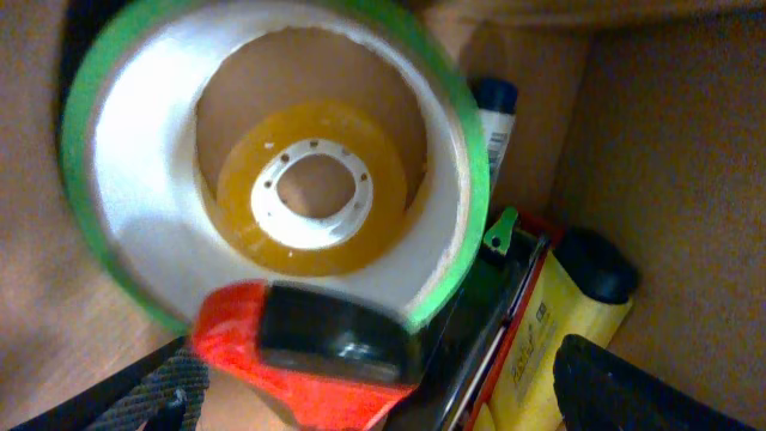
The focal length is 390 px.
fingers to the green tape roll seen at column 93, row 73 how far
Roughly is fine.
Estimated at 3 inches.
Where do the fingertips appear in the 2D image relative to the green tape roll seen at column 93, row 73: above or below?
In the 2D image, the fingertips are below the green tape roll seen at column 93, row 73.
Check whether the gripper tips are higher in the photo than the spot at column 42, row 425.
Yes.
